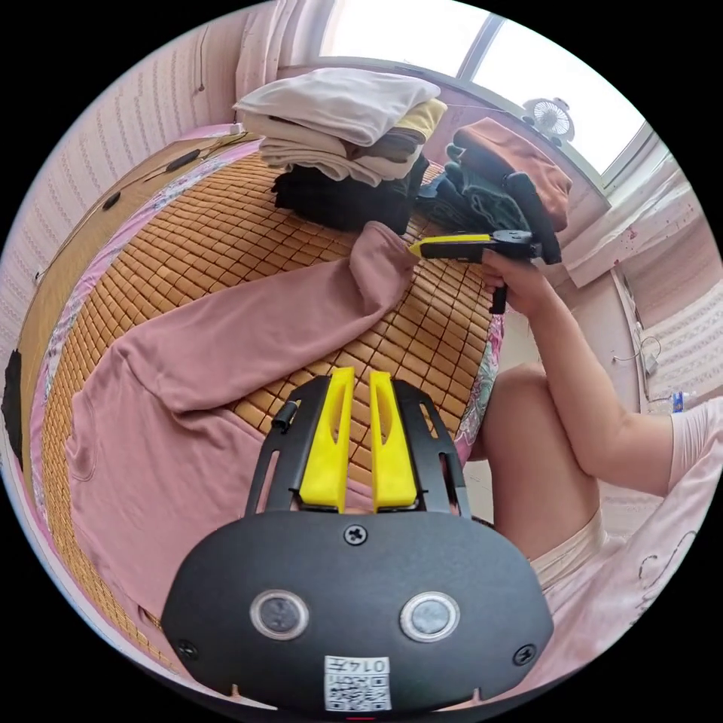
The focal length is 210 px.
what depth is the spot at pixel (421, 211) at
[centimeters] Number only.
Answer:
40.6
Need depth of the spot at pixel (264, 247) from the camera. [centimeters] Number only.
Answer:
31.9
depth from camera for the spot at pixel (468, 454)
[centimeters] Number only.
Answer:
30.0
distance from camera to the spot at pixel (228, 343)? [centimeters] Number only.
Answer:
25.6
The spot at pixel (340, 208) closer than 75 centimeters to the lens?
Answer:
Yes
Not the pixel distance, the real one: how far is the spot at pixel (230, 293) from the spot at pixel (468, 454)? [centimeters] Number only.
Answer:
45.6
